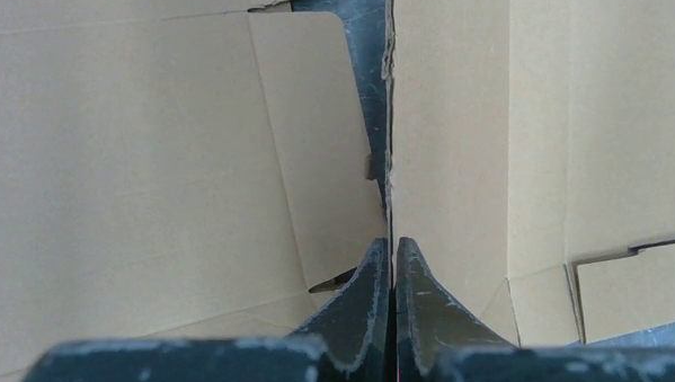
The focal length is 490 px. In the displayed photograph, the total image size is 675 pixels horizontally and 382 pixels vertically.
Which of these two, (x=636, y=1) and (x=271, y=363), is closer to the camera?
(x=271, y=363)

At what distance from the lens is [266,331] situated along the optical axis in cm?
29.7

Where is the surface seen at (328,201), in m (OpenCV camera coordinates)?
(-0.005, 0.006, 0.309)

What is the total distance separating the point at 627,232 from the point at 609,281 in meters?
0.047

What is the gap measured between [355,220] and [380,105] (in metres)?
0.089

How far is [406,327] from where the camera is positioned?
0.083 m

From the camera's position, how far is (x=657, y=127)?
37.5 centimetres

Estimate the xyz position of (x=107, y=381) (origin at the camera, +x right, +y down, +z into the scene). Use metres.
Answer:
(-0.015, 0.013, 0.034)

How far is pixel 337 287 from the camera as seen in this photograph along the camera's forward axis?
306 mm

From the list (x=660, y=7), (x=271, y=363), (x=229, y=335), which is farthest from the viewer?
(x=660, y=7)

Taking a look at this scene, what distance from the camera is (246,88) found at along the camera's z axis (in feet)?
1.022

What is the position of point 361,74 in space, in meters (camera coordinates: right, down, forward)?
(0.018, -0.082, 0.345)

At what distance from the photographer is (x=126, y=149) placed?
0.299 m

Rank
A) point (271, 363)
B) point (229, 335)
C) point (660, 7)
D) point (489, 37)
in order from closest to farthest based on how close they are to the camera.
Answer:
1. point (271, 363)
2. point (229, 335)
3. point (489, 37)
4. point (660, 7)

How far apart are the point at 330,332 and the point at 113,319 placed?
243mm

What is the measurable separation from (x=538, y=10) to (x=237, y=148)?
241 mm

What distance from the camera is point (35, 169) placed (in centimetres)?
29.2

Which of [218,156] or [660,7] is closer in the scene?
[218,156]

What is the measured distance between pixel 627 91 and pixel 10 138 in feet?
1.393

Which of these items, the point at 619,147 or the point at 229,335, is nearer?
the point at 229,335

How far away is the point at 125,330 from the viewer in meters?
0.286

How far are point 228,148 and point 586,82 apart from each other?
275 mm

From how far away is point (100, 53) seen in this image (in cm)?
30.4
